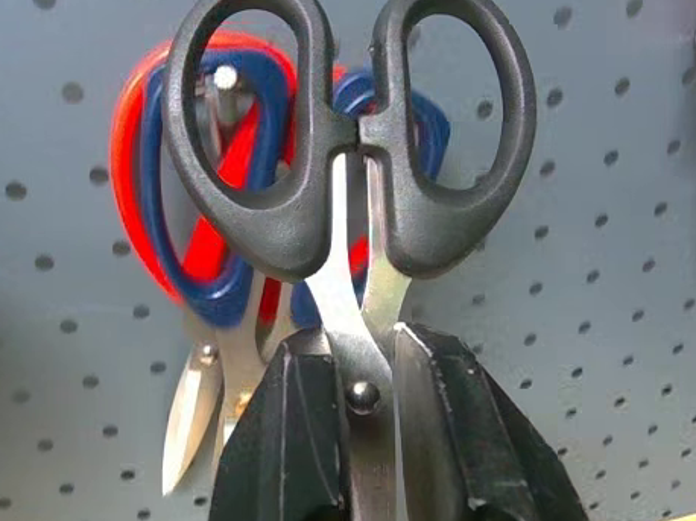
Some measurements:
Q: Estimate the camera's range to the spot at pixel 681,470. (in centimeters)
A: 31.5 cm.
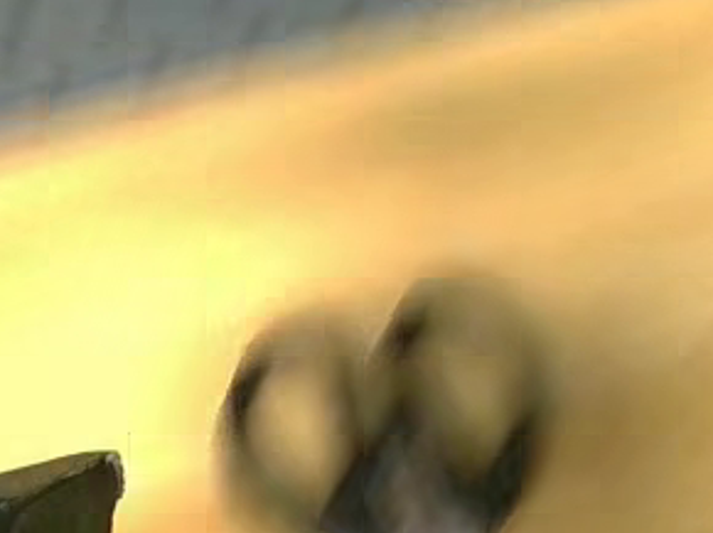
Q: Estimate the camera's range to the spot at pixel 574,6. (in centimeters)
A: 24.9 cm.
